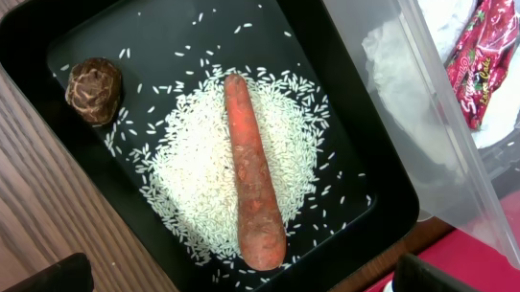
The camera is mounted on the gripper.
To reach the black tray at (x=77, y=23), the hand has to go left.
In the wrist camera image, pointing straight at the black tray requires the gripper to move up.
The along-axis distance from the fingertips to the black tray works out to 156 millimetres.
